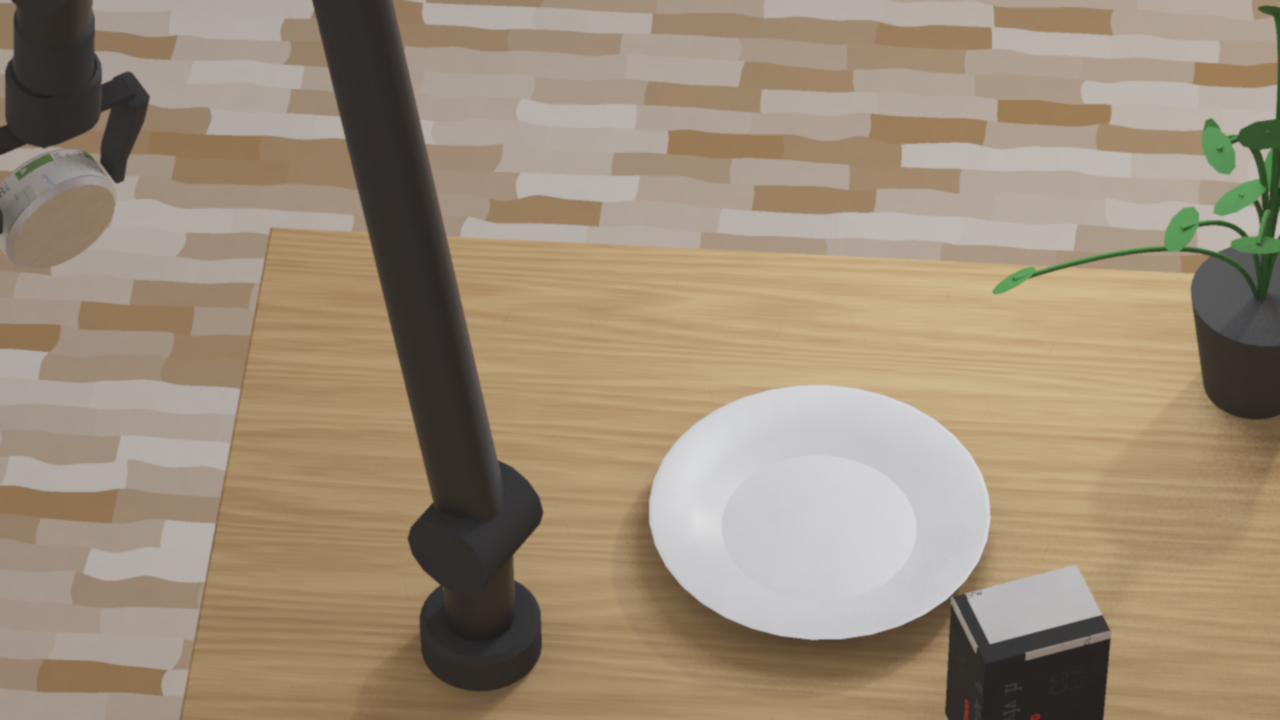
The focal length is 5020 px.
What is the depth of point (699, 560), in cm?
344.0
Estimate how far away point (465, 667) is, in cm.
335.6
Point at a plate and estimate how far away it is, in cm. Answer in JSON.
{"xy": [819, 512], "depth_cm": 348.1}
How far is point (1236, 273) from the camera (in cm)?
351.6
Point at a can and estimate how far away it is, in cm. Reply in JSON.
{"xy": [54, 208], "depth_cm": 332.5}
